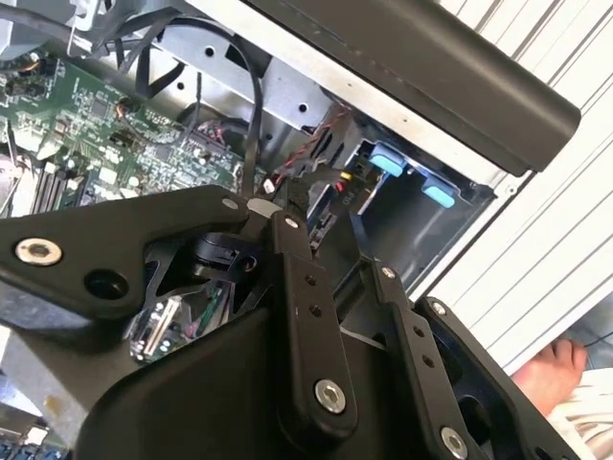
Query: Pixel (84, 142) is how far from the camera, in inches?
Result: About 12.5 in.
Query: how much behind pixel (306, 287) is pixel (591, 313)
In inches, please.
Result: About 23.0 in.
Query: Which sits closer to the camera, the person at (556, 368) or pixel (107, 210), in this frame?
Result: Pixel (107, 210).
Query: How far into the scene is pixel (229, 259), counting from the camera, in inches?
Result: About 4.2 in.
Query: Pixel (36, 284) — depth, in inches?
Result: About 2.3 in.
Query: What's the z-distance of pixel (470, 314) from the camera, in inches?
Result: About 16.7 in.
